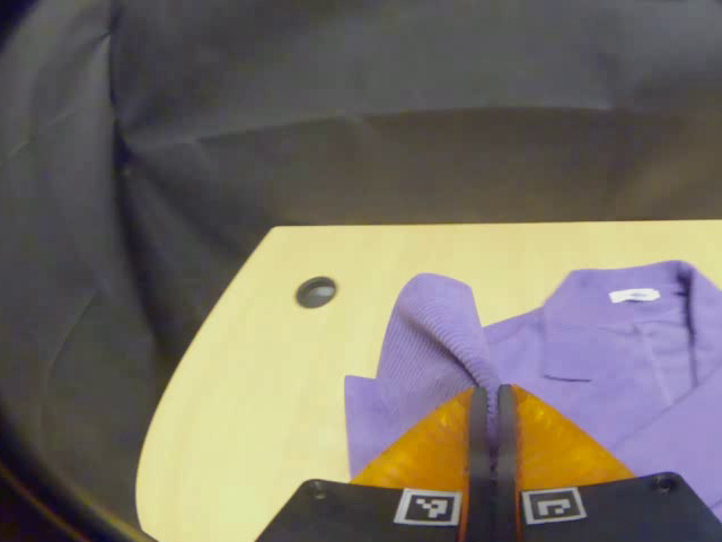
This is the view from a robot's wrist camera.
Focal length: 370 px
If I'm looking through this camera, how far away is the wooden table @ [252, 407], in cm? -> 32.9 centimetres.
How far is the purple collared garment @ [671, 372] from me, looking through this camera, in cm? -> 22.0 centimetres.
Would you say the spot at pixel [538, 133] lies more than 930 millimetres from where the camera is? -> No.
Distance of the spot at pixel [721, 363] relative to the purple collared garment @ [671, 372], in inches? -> 2.2 inches.
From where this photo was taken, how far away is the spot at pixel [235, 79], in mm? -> 456 millimetres.
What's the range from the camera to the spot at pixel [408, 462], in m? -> 0.091 metres.
